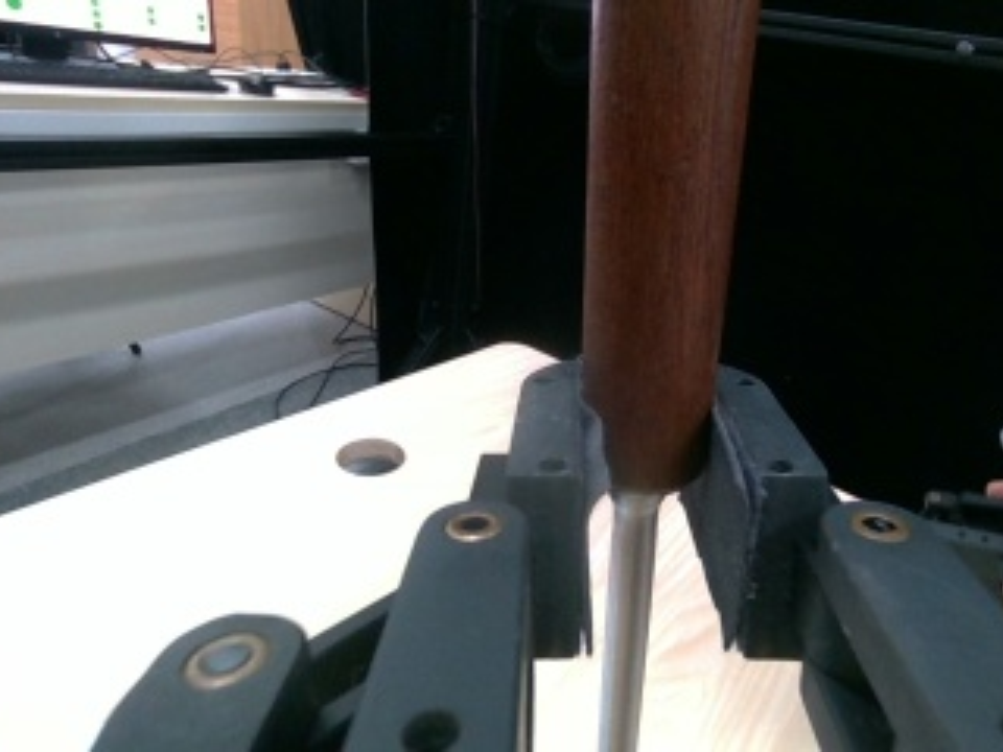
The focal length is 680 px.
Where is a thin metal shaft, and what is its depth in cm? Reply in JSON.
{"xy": [634, 506], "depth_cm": 9.9}
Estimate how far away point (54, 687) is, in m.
0.310
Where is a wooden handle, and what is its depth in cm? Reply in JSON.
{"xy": [672, 45], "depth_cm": 7.4}
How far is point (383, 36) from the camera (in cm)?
119.8
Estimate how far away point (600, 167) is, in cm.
8.2
